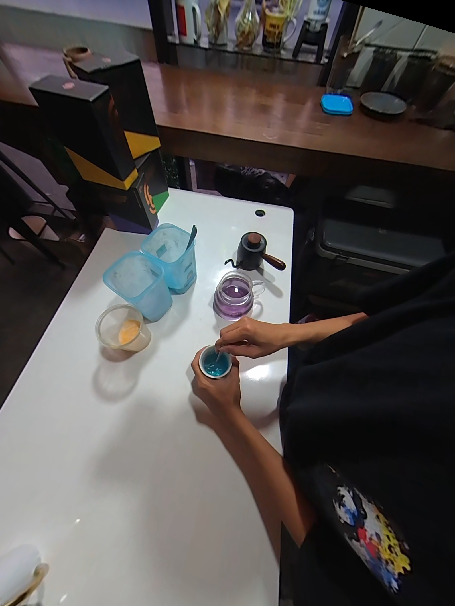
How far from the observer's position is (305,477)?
286 mm

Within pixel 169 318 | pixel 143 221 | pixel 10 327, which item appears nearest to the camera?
pixel 169 318

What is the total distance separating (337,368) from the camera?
292 mm

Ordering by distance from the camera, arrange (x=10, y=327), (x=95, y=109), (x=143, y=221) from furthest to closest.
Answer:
(x=10, y=327)
(x=143, y=221)
(x=95, y=109)

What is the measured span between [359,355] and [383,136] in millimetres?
698

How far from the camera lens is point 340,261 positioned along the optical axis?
2.650ft

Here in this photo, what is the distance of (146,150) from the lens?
51.3 centimetres

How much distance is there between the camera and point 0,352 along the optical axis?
4.641 feet

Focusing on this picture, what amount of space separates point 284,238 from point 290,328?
0.469 m

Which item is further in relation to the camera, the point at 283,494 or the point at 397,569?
the point at 283,494

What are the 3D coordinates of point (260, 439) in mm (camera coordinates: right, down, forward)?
(60, 249, 367)

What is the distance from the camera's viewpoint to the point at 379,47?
642 millimetres

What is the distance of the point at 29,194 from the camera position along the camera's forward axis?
1.458 metres

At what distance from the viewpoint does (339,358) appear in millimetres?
302

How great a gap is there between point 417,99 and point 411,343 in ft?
2.745

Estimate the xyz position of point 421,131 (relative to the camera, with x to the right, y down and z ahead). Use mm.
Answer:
(588, -520, 610)

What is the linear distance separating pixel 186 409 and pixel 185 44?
116.2cm

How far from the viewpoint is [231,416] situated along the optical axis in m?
0.382

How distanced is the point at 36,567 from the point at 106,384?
26.6 cm

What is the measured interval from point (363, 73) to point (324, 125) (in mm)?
235

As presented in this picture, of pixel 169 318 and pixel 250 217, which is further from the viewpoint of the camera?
pixel 250 217

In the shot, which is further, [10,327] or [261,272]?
[10,327]

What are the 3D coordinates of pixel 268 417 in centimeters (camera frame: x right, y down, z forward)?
(8.7, 24.2, 42.6)
